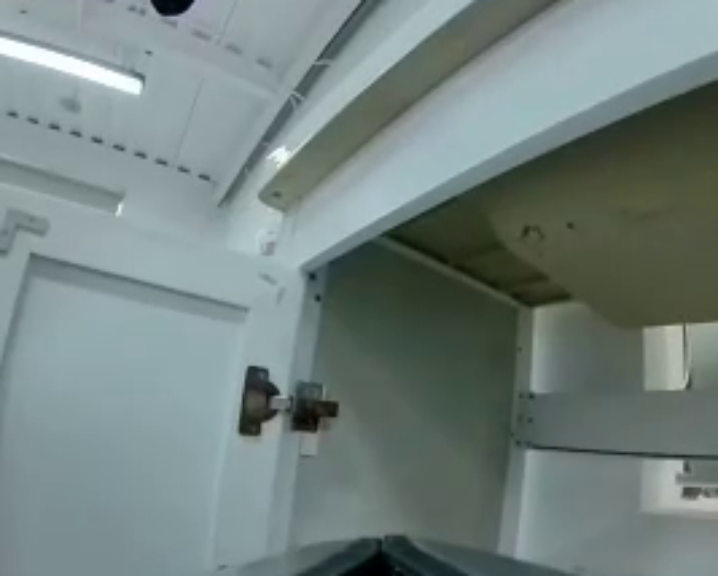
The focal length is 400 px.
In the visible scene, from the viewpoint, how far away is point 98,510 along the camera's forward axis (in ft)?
0.87

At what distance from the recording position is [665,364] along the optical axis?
51.9 cm

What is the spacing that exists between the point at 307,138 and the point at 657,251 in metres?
0.29

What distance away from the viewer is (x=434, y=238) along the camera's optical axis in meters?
0.49

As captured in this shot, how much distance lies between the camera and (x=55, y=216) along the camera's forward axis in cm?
29.0

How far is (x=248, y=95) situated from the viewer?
10.233 feet

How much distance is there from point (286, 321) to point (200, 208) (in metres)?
4.38

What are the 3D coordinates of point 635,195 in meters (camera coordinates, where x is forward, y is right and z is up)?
(0.207, 0.160, 0.058)

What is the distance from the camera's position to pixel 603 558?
0.43 meters

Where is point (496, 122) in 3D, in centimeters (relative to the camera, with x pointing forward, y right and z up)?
(20.8, 7.3, 9.1)

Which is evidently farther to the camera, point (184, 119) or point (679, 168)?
point (184, 119)

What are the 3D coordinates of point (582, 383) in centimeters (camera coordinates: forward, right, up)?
(55.0, 33.6, -13.9)

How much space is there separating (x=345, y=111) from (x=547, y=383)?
0.51 meters

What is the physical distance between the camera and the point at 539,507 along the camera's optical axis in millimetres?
538

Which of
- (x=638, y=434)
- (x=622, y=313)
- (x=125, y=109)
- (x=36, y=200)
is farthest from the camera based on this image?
(x=125, y=109)

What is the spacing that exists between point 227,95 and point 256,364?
3366mm

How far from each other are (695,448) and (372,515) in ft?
1.27

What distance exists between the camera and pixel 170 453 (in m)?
0.30

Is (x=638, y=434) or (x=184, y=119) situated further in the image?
(x=184, y=119)

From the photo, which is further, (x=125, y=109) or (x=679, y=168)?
(x=125, y=109)

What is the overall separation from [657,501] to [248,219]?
3148 millimetres

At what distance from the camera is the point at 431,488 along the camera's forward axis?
0.47 m

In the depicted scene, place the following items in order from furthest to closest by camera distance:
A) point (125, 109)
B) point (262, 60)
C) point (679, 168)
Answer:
point (125, 109) > point (262, 60) > point (679, 168)
